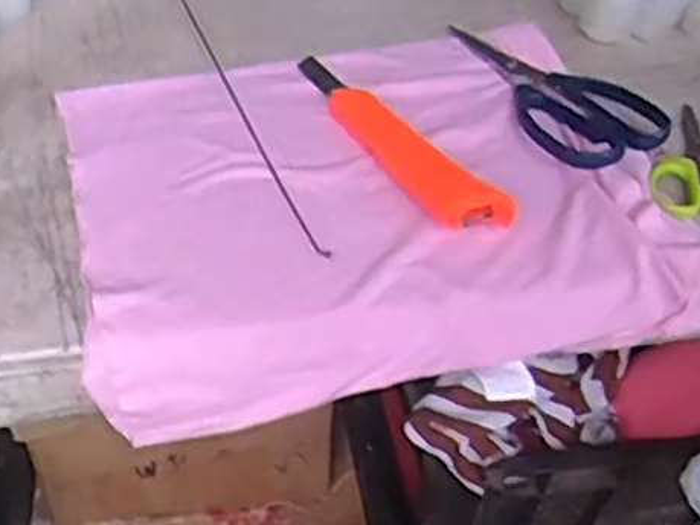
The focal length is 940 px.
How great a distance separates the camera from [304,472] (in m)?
0.908

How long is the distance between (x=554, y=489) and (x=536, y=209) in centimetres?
30.9

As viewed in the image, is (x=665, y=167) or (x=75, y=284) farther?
(x=665, y=167)

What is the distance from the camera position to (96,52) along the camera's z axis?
597 millimetres

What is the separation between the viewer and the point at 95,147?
51.6 cm

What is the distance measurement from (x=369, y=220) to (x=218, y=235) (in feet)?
0.256

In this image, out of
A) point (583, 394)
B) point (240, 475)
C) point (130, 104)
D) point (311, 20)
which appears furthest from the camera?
point (240, 475)

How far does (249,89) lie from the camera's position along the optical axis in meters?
0.571

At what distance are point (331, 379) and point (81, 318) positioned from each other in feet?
0.396

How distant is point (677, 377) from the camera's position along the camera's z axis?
2.372ft

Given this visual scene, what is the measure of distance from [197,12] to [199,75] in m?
0.088

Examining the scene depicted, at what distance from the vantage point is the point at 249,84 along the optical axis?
22.58 inches

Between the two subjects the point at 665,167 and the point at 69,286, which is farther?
the point at 665,167

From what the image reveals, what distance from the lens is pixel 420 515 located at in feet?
2.973

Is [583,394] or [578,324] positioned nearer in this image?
[578,324]

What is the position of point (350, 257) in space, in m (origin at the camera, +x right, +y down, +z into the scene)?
(0.000, -0.003, 0.473)

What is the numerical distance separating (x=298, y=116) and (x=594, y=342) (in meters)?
0.211

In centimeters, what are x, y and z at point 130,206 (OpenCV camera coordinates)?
(-11.4, -2.9, 48.6)

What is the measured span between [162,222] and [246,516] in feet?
1.763

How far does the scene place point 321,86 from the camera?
0.579m

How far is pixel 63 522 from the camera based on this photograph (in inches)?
35.81

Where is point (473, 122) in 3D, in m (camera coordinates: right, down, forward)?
(0.075, -0.084, 0.569)

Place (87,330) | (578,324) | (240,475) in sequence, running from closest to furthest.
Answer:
(87,330) < (578,324) < (240,475)
